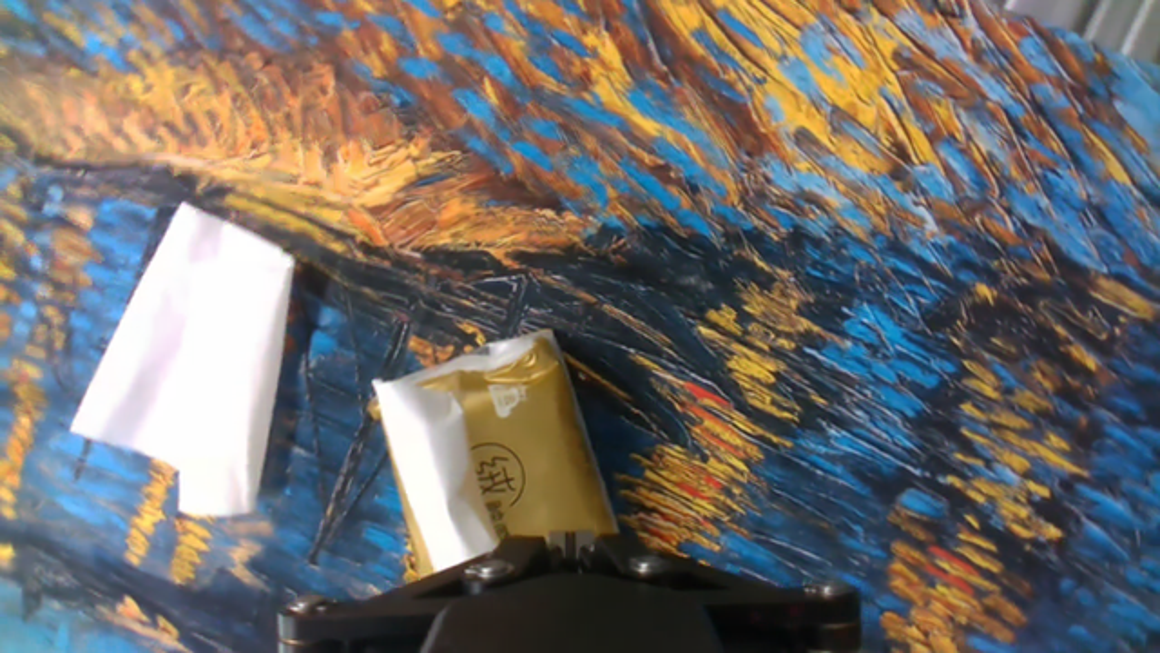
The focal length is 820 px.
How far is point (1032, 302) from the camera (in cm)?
39.0
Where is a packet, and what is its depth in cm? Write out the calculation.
Position in the image: (497, 477)
Opposite edges: (396, 475), (585, 429)
Span in pixels = √((585 − 396)² + (475 − 429)²) = 195 px
Real span ≈ 8.8 cm
Depth = focal length × real span / span in pixels = 820 × 8.8 / 195 = 37.0 cm
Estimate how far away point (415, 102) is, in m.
0.42
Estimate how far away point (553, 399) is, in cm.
37.0
